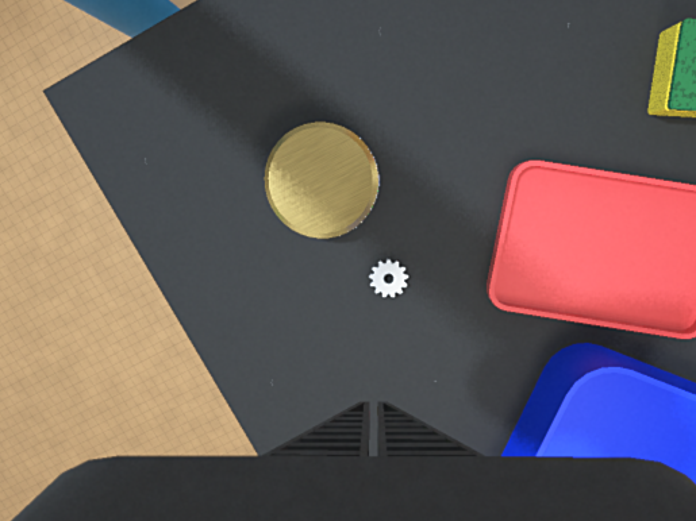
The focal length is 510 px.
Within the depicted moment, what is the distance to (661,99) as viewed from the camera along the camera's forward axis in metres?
0.361

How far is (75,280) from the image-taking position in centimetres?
139.4

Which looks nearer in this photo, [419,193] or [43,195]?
[419,193]

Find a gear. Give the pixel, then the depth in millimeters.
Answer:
[392, 284], 409 millimeters

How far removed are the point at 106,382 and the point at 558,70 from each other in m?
1.429

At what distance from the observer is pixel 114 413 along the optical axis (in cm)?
144.9

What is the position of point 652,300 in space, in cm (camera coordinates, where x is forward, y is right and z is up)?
(40.1, 24.9, -3.2)

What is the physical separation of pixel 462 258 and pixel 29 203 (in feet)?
4.402

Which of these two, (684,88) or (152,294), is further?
(152,294)

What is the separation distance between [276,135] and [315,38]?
0.079 metres

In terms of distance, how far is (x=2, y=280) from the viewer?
1.411 meters

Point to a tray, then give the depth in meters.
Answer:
(611, 249), 0.397 meters

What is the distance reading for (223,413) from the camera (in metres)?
1.424

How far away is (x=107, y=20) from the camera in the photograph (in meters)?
0.694

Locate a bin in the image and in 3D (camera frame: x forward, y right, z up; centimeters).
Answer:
[665, 432], at (41.7, 27.3, -14.8)

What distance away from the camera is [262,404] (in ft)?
1.460

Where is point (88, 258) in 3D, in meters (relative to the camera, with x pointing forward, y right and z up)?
(1.382, -0.688, 0.005)

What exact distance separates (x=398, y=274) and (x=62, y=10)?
130.1cm

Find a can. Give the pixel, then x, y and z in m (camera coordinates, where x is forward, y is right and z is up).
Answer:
[320,180], at (0.375, -0.019, 0.059)

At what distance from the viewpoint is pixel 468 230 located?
1.335 feet

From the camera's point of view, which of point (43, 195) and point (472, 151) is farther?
point (43, 195)
